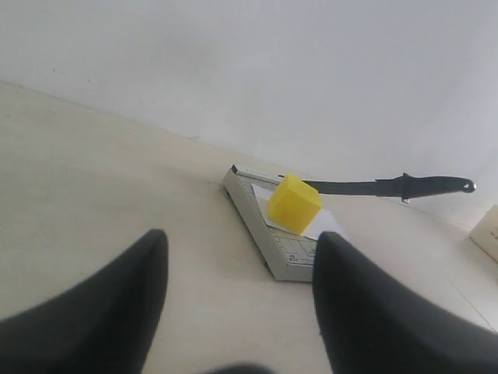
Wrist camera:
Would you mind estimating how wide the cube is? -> approximately 0.07 m
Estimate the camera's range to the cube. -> approximately 0.57 m
